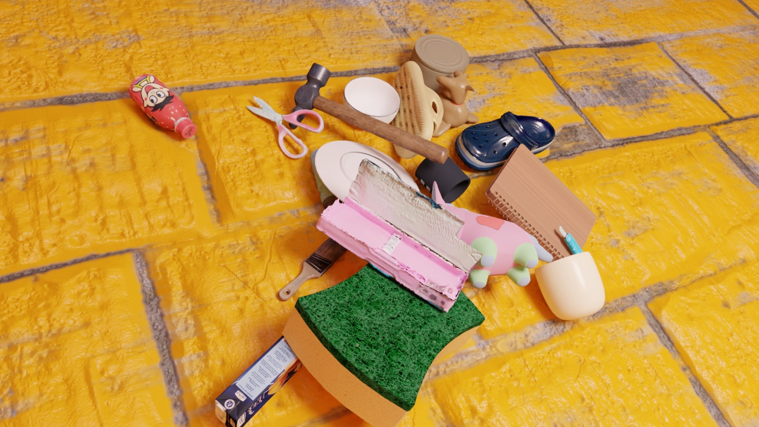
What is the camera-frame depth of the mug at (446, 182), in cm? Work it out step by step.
Opposite edges: (424, 159), (460, 195)
Real span across the view: about 9.7 cm
Span in pixels = sqrt((460 - 424)^2 + (195 - 159)^2) = 51 px
Focal length: about 540 px
Depth = focal length * real span / span in pixels = 540 * 9.7 / 51 = 102.7 cm
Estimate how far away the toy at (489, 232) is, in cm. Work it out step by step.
Opposite edges: (431, 196), (552, 259)
Real span across the view: about 22.2 cm
Span in pixels = sqrt((552 - 431)^2 + (259 - 196)^2) = 136 px
Depth = focal length * real span / span in pixels = 540 * 22.2 / 136 = 88.1 cm
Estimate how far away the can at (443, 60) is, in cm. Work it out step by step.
Opposite edges: (421, 36), (452, 75)
Real span across the view: about 11.1 cm
Span in pixels = sqrt((452 - 421)^2 + (75 - 36)^2) = 50 px
Depth = focal length * real span / span in pixels = 540 * 11.1 / 50 = 119.9 cm
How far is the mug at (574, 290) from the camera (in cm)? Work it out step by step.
Opposite edges: (561, 258), (583, 317)
Real span across the view: about 10.7 cm
Span in pixels = sqrt((583 - 561)^2 + (317 - 258)^2) = 63 px
Depth = focal length * real span / span in pixels = 540 * 10.7 / 63 = 91.7 cm
